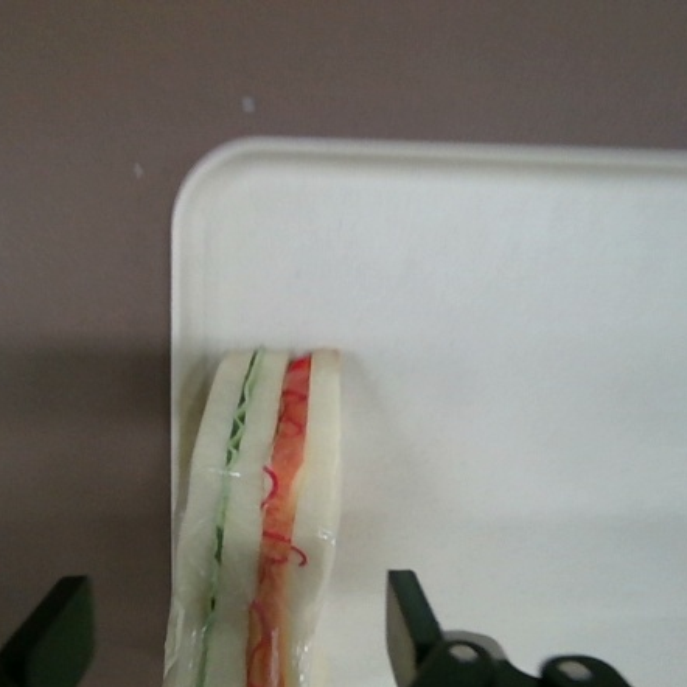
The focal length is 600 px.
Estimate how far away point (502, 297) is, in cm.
24.2
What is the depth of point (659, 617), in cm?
25.9
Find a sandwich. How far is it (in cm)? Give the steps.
Position in the image: (258, 544)
Endpoints: (177, 539), (333, 560)
Size in the image = sqrt((333 - 177)^2 + (560 - 539)^2) = 157 px
Real size: about 5.0 cm
Distance = focal length * real size / size in the image = 600 * 5.0 / 157 = 19.1 cm
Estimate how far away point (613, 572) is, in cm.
25.6
